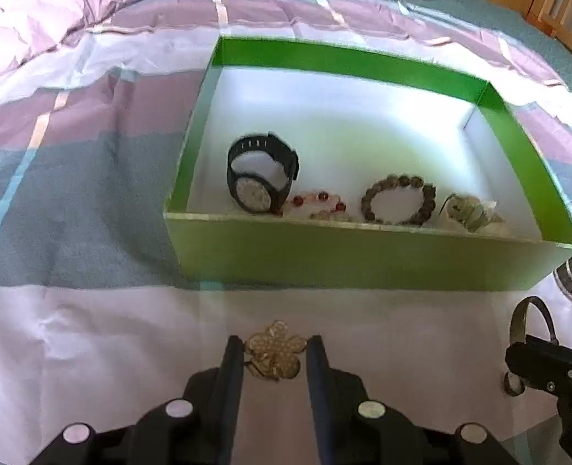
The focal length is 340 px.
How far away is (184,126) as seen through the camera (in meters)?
0.293

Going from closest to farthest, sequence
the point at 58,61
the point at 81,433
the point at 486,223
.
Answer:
the point at 81,433, the point at 486,223, the point at 58,61

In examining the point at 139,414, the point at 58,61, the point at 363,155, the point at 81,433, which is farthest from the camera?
the point at 58,61

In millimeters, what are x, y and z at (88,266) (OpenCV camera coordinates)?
(-135, 21, 204)

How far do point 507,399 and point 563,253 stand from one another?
109mm

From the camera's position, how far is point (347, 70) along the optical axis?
28.8cm

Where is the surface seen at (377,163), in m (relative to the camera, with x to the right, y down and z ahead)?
(0.080, -0.061, 0.285)

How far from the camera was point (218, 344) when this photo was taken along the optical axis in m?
0.187

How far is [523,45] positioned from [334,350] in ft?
2.739

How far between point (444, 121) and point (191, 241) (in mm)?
300

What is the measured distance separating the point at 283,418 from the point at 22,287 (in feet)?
0.659

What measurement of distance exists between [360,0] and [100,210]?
615mm

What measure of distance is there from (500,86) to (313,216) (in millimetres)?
439

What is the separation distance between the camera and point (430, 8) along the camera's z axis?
0.663 meters

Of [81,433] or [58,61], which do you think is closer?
[81,433]

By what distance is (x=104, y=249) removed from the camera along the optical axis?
21.2cm

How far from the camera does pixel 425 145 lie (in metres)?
0.310

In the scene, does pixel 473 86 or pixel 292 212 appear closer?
pixel 292 212

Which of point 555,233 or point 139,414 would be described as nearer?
point 139,414

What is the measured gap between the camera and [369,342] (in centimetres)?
19.8

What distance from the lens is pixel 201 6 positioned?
0.478 m

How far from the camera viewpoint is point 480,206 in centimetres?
23.6

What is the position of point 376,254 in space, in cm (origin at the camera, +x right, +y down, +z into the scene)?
(4.9, 1.1, 18.0)
